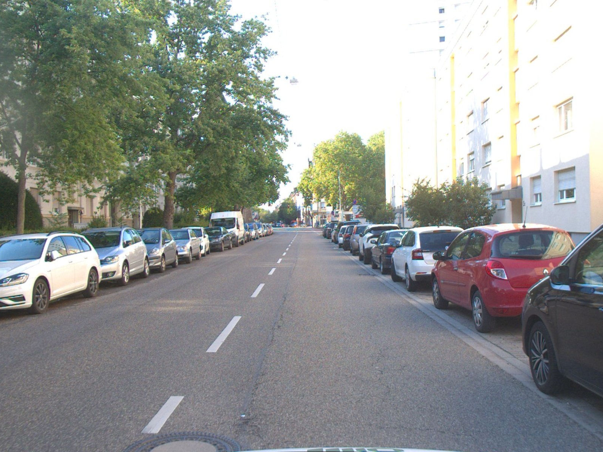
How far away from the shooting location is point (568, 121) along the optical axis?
25601 millimetres

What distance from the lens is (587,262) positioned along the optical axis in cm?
495

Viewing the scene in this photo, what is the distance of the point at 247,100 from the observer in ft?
146

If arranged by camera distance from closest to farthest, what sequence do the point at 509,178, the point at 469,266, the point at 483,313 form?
the point at 483,313 < the point at 469,266 < the point at 509,178

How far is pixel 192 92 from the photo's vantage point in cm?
4348

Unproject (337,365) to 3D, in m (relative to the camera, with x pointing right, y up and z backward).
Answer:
(0.42, -1.52, -6.94)

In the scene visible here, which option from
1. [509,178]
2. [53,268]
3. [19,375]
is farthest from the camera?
[509,178]

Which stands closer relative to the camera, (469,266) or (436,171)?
(469,266)

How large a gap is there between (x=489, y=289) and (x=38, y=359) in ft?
19.6

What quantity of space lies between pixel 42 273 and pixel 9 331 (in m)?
1.63

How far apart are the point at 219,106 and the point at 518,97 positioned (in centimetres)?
2802

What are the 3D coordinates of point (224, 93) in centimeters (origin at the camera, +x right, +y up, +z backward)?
(-576, 938, -4550)

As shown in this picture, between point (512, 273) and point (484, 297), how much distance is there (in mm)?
581

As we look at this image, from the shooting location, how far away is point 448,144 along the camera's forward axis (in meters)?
52.4

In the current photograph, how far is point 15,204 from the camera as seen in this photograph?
26.1 meters

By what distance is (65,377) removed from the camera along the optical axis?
21.2 feet

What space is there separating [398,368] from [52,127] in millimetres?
18931

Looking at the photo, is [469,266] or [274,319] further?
[274,319]

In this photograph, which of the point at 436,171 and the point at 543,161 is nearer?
the point at 543,161

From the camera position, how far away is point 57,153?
71.4 feet

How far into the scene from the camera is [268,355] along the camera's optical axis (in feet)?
25.0

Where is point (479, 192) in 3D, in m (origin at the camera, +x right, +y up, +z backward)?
(10.88, 1.97, -36.92)

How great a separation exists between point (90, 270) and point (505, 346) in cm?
942
